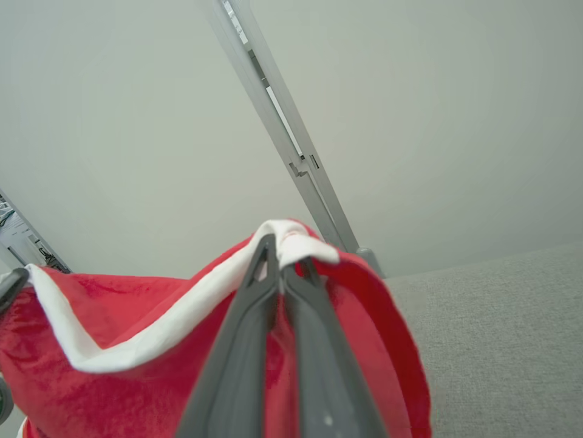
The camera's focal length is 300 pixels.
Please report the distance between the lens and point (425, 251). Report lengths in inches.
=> It's 27.8 inches away.
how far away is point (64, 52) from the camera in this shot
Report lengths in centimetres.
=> Point (64, 52) sits about 67.4 centimetres away.
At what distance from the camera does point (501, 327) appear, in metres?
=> 0.286 metres.
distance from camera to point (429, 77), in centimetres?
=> The depth is 53.5 centimetres.
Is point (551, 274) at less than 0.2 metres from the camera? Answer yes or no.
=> no
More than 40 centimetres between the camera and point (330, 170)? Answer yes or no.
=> yes
